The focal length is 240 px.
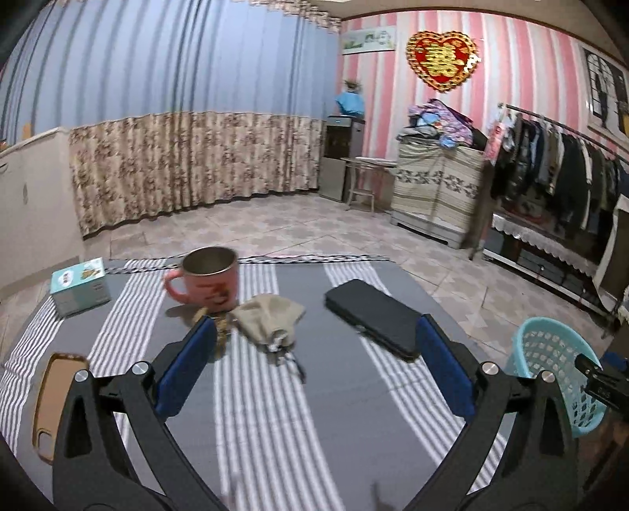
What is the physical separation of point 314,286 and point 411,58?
9.259 ft

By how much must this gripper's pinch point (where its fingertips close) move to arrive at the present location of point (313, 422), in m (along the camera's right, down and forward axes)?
(-0.001, 0.118, 0.045)

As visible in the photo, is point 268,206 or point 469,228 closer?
point 469,228

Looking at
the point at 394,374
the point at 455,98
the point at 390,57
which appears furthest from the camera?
the point at 390,57

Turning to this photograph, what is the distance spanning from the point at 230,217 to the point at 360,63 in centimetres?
241.3

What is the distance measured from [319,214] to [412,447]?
218.4cm

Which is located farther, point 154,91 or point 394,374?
point 154,91

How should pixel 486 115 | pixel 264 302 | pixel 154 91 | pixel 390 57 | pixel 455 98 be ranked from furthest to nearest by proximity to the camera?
pixel 390 57
pixel 455 98
pixel 486 115
pixel 154 91
pixel 264 302

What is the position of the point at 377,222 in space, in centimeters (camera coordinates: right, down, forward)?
(59.9, -26.0, 223.3)

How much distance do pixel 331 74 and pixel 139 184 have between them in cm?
255.6

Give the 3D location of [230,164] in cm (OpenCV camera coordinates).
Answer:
(-85.1, -86.1, 224.6)

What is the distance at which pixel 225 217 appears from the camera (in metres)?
1.996

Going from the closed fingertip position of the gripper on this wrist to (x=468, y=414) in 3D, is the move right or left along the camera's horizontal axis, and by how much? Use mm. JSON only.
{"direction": "right", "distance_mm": 48}

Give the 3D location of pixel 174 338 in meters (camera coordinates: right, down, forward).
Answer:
(-0.166, 0.105, 0.240)

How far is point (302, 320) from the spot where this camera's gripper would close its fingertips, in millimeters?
181

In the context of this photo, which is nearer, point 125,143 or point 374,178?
point 125,143

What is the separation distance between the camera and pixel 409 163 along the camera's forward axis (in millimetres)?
1920

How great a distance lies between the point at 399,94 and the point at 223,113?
6.106ft

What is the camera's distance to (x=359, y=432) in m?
0.167

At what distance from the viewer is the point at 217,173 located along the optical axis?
2188mm

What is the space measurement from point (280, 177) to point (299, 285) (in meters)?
2.516

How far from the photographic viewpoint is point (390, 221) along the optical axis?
91.30 inches

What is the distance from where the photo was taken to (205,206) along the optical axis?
225.0 cm

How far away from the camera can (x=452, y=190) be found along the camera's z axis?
170.4 cm

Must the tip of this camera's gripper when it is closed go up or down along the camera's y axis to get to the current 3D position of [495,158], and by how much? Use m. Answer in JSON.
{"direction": "up", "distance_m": 0.708}

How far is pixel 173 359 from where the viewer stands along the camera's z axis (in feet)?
0.228

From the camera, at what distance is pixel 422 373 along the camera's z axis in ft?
0.750
